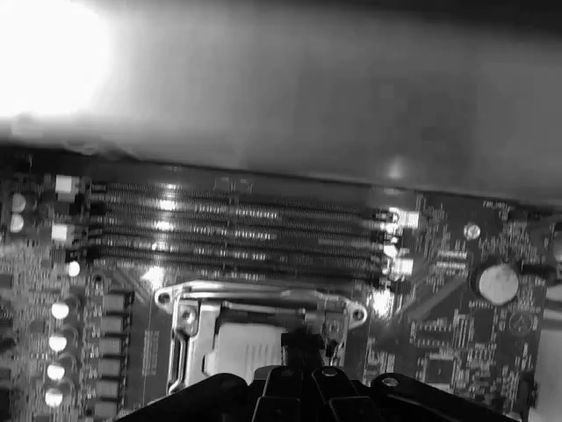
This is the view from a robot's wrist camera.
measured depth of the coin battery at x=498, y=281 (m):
0.170
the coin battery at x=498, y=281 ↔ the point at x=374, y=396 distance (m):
0.102
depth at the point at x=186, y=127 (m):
0.180
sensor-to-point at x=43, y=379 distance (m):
0.168
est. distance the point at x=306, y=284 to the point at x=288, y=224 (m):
0.031
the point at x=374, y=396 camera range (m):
0.108
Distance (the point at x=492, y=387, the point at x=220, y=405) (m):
0.155
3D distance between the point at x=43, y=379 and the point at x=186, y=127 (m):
0.143
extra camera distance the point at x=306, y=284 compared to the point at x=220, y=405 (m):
0.072
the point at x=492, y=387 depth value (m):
0.179
